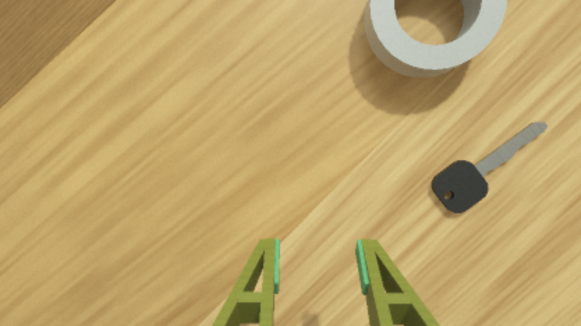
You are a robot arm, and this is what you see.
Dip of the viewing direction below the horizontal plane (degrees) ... 85
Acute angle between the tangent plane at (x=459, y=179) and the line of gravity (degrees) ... 90
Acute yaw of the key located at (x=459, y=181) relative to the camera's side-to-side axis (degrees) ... 38
